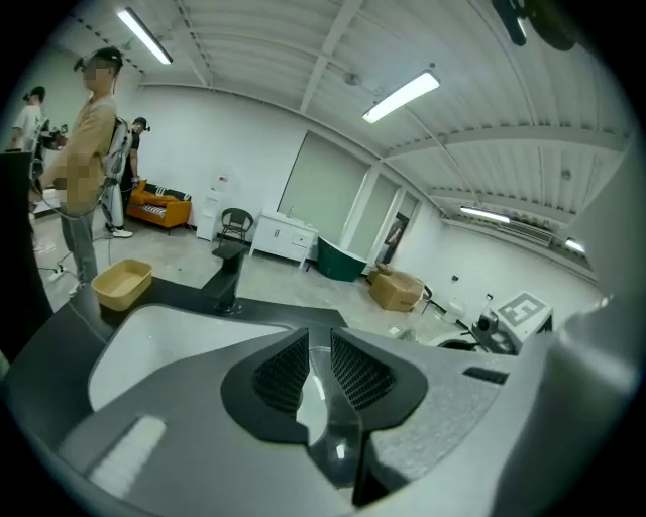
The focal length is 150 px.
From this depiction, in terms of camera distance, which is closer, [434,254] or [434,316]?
[434,316]

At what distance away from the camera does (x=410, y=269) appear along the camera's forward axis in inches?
171.80

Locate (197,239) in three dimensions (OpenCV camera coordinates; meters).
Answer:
(-2.162, -0.258, 2.239)

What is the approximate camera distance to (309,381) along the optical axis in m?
0.278

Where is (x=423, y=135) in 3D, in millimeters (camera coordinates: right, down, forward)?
(1670, -1935, 1818)

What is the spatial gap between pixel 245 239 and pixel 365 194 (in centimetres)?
279.5

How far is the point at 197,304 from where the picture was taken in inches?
13.26

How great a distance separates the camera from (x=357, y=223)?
3.476 meters

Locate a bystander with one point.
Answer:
[86, 172]

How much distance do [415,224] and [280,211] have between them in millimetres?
3596

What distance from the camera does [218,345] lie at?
0.281m

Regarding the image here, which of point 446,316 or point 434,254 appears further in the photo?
point 434,254

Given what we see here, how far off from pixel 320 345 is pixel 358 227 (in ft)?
11.396

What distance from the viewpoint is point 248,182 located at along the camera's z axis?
2.563 metres

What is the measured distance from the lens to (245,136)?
7.352 feet

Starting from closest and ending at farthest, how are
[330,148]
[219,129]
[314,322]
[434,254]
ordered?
[314,322] < [219,129] < [330,148] < [434,254]

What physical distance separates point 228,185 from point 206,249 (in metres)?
1.283

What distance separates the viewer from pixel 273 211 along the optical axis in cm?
291.5
